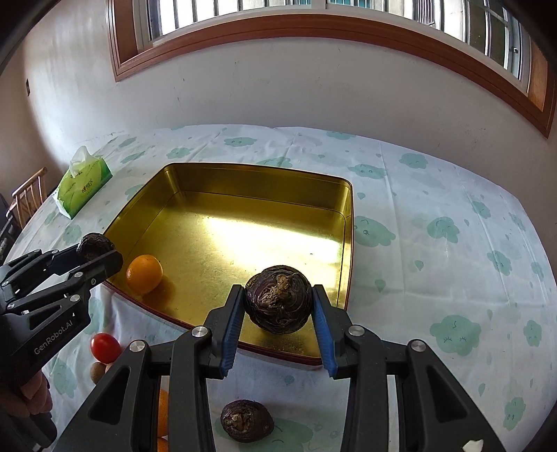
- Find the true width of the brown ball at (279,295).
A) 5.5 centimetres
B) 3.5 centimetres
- B)
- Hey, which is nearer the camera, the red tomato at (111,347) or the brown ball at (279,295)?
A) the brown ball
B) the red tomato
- A)
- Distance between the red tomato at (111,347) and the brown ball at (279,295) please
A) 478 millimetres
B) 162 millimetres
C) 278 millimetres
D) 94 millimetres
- B)
